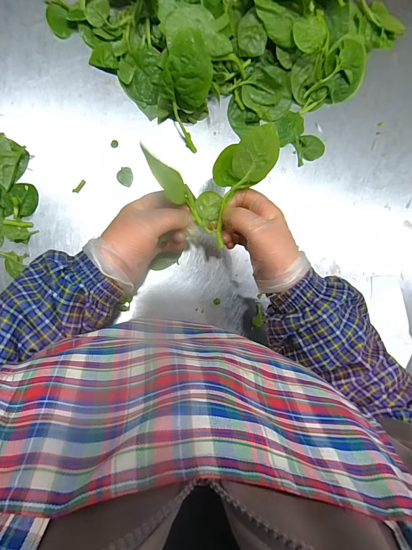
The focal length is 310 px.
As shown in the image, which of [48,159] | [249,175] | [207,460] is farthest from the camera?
[48,159]

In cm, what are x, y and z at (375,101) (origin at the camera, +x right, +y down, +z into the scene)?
(25.5, -26.0, 50.7)

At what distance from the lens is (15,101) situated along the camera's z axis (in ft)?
1.375

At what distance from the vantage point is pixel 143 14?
0.425m

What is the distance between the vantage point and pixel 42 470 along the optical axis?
143 mm

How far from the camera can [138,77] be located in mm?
438

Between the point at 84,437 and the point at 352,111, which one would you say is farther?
the point at 352,111

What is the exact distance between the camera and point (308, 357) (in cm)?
33.8

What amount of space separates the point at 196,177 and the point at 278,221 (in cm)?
17.1

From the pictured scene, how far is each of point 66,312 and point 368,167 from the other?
19.25 inches

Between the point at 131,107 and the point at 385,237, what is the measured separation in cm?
43.7

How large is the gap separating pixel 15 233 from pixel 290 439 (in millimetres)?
422

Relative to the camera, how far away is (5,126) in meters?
0.416

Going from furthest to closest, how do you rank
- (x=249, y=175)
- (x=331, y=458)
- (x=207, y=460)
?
1. (x=249, y=175)
2. (x=331, y=458)
3. (x=207, y=460)

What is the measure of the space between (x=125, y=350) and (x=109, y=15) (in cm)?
45.7

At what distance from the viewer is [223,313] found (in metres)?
0.477

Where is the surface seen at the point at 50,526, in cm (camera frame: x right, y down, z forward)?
(-7.0, 11.4, 12.7)

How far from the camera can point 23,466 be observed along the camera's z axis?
0.143m

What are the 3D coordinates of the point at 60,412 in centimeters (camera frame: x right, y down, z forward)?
(-8.7, 8.3, 17.3)

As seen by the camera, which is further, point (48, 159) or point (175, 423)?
point (48, 159)

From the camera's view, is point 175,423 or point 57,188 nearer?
point 175,423

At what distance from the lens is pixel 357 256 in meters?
0.514

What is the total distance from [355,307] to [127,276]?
25.4cm
